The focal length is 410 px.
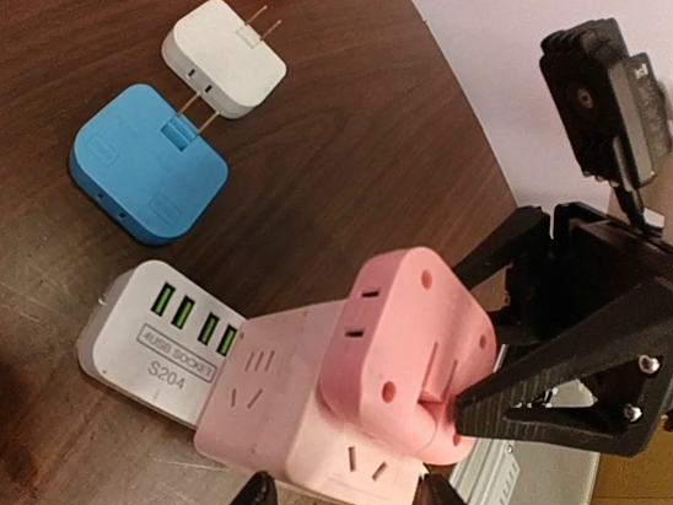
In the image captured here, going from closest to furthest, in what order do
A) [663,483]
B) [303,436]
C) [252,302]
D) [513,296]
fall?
1. [303,436]
2. [513,296]
3. [252,302]
4. [663,483]

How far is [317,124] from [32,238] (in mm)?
186

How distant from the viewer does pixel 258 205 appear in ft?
0.72

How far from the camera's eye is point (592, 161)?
124 mm

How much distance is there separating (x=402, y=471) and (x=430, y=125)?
32.7 cm

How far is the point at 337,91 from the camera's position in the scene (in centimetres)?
28.8

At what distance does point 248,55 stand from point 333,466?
0.21 m

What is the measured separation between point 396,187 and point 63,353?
0.25 metres

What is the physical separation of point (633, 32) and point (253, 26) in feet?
1.40

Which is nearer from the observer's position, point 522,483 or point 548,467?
point 522,483

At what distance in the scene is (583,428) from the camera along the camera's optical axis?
4.44 inches

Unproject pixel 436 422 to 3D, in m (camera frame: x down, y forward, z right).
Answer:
(0.051, 0.115, 0.030)

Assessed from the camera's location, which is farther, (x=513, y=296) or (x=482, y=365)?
(x=513, y=296)

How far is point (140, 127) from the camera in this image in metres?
0.16

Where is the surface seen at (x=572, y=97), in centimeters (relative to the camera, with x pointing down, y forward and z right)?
(-5.3, 11.7, 7.8)

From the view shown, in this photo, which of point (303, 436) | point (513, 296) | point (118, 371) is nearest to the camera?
point (303, 436)

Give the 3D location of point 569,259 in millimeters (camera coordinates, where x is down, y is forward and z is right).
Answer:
(2, 156, 99)

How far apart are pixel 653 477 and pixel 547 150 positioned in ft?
8.47

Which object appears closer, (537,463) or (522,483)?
(522,483)

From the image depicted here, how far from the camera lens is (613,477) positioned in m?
1.93

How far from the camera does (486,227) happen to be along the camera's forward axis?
421 millimetres

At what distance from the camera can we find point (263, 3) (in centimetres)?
25.2

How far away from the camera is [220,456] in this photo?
0.401 feet
